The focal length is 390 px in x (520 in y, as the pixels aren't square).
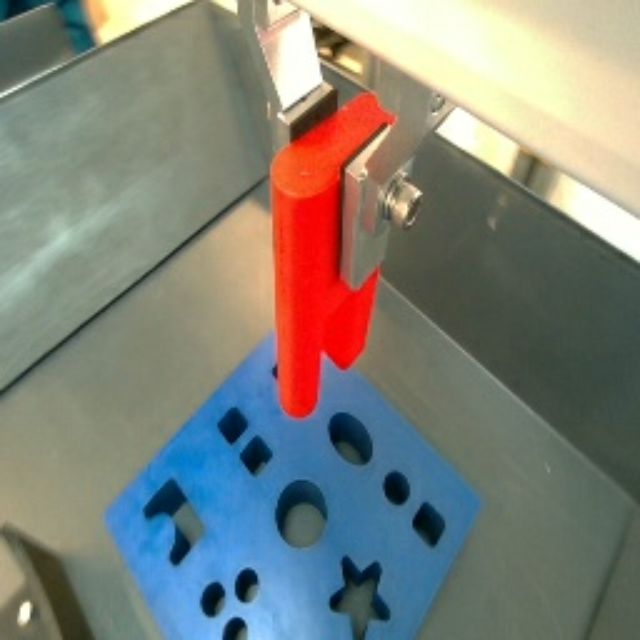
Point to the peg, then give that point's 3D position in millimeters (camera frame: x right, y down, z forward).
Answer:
(306,278), at (-2, -10, 128)

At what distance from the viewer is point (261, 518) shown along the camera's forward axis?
32.2cm

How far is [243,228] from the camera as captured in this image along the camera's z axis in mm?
551

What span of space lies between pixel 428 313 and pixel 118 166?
0.415 meters

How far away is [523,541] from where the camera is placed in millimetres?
359

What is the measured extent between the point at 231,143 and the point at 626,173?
569mm

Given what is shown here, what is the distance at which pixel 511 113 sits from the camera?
6.7cm

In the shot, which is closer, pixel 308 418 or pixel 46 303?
pixel 308 418

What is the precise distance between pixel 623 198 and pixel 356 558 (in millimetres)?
293

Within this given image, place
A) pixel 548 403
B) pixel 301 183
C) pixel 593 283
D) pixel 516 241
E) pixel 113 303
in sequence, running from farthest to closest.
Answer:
pixel 113 303
pixel 548 403
pixel 516 241
pixel 593 283
pixel 301 183

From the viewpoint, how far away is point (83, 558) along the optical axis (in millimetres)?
355

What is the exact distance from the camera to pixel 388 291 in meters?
0.496

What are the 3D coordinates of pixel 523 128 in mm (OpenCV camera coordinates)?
(36, -25, 66)

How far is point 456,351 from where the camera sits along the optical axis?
0.454 metres

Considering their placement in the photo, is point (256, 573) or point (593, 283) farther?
point (593, 283)

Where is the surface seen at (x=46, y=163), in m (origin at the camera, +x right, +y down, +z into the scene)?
(-0.315, -0.138, 0.456)

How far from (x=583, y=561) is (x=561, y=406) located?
0.108 m

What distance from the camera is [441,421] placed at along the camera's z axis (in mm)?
414
